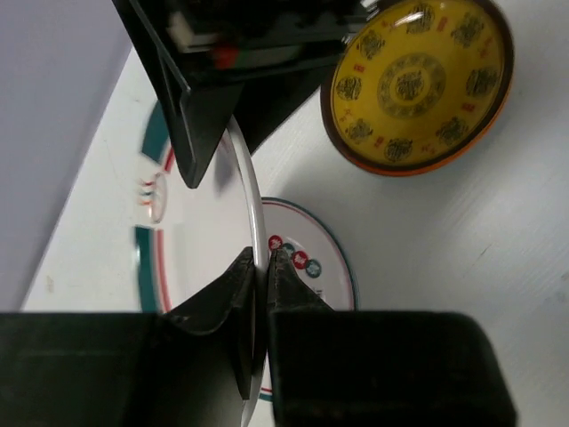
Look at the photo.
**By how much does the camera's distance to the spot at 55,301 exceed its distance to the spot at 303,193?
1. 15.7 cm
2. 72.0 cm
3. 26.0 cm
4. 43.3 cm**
3

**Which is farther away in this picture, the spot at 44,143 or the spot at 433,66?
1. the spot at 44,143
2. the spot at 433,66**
1

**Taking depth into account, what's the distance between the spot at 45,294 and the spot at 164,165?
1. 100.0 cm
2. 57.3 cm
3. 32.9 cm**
2

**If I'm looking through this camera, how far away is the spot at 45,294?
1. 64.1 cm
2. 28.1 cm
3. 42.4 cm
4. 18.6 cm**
1

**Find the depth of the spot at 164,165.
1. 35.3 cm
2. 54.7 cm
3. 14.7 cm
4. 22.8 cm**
4

